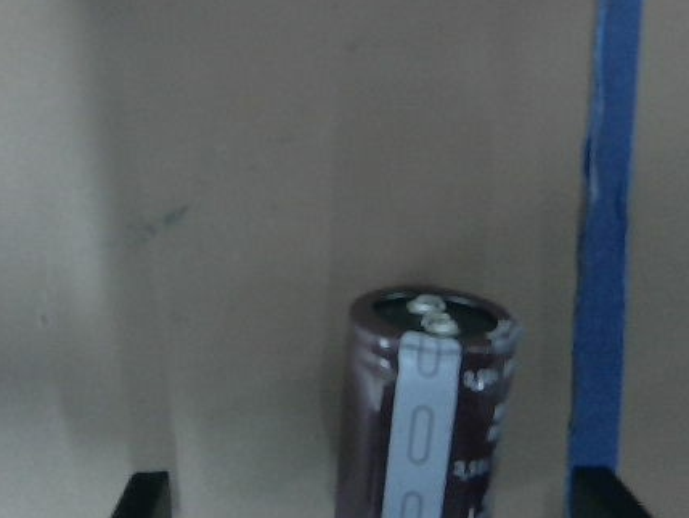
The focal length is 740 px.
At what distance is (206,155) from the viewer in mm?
136

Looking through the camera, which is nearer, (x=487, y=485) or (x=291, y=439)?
(x=487, y=485)

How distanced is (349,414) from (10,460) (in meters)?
0.072

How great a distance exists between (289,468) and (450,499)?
0.041m

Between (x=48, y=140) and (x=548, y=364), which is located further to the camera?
(x=548, y=364)

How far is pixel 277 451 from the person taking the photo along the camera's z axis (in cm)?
15.5

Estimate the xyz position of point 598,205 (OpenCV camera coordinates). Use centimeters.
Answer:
(4.9, -1.1, 14.6)

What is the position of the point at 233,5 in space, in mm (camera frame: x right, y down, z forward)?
(-20, -45, 129)

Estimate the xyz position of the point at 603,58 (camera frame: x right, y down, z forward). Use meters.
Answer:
(0.048, -0.037, 0.138)

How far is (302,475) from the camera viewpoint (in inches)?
6.19

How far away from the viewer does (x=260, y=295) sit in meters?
0.145

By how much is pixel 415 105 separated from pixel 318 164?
0.021 m

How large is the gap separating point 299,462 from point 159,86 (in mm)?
81

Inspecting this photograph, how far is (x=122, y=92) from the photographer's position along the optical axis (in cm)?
13.1

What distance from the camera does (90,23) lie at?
0.417 ft

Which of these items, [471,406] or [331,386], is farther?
[331,386]

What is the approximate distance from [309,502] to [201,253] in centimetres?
5.9

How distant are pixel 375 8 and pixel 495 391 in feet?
0.228

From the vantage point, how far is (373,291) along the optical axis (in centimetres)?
14.4

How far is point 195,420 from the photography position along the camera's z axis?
15.1 cm

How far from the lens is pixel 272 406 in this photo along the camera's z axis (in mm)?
152
